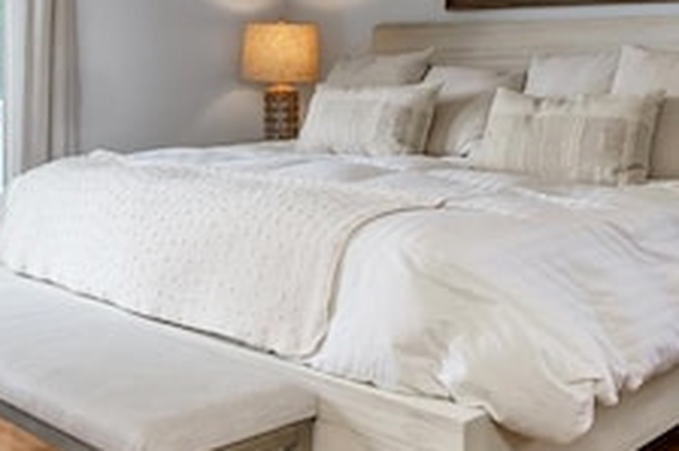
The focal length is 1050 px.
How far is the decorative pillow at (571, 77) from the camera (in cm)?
395.7
